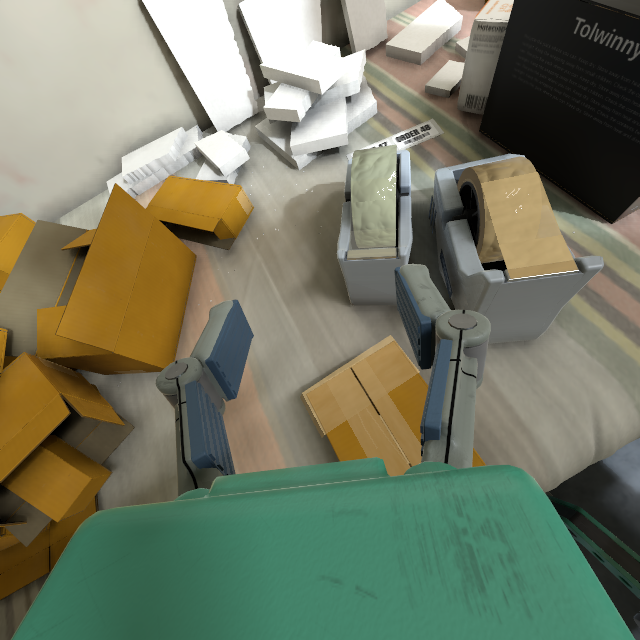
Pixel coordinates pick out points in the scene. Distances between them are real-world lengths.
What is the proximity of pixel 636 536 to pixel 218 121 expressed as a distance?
128.3cm

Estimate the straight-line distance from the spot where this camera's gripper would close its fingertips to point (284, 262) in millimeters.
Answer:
340

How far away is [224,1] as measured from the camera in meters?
0.52

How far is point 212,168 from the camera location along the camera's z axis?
0.56 m

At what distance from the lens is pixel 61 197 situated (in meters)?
0.64

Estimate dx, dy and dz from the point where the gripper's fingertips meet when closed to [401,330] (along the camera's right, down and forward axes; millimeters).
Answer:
(105, 16, 235)

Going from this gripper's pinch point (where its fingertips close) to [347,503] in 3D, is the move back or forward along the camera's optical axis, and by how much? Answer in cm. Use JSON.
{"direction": "back", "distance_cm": 8.8}

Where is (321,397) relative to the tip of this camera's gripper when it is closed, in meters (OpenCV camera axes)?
(0.002, 0.083, 0.166)

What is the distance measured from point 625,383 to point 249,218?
0.55 metres

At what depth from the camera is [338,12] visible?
1.990 feet

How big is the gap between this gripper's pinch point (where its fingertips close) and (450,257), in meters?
0.28

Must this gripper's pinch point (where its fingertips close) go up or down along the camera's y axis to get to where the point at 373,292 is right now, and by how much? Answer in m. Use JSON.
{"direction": "up", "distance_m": 0.032}

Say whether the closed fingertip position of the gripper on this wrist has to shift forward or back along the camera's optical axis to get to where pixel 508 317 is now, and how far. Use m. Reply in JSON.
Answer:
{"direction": "forward", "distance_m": 0.159}

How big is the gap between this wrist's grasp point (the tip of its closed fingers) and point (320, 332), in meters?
0.26

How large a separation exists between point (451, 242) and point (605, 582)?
857 millimetres

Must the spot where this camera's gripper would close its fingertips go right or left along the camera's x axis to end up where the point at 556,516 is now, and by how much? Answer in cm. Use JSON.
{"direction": "right", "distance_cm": 2.9}

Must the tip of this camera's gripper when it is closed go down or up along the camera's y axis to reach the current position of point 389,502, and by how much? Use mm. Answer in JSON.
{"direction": "down", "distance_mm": 27}

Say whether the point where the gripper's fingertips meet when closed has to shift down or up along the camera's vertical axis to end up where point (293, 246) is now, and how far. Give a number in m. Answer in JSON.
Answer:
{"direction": "up", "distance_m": 0.117}

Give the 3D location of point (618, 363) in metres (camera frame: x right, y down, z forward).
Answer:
(0.311, 0.045, 0.295)

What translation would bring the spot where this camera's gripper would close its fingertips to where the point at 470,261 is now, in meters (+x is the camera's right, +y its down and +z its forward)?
(0.152, -0.057, 0.158)
